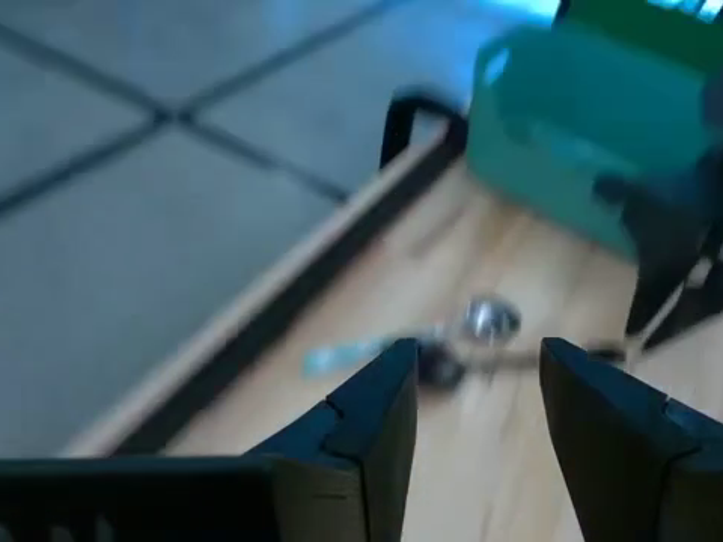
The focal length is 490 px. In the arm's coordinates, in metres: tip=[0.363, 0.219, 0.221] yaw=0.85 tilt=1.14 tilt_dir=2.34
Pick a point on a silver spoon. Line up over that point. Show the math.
Silver spoon: at (488, 324)
Spot straight below the gripper: below the picture
Error right in the picture ≈ 0.068 m
Error up in the picture ≈ 0.190 m
Picture right, in the arm's axes = (cos(yaw), sin(yaw)) = (cos(0.85), sin(0.85)) = (0.660, 0.751)
Picture up, in the arm's axes = (-sin(yaw), cos(yaw)) = (-0.751, 0.660)
Move = error right × picture right + error up × picture up = 0.068 × (0.660, 0.751) + 0.190 × (-0.751, 0.660) = (-0.098, 0.176) m
New position = tip + move = (0.363, 0.219) + (-0.098, 0.176) = (0.265, 0.395) m
Length of the move = √((-0.098)² + 0.176²) = 0.201 m
Lined up before the move (within 0.02 m)? 0.201 ≥ 0.02, so no
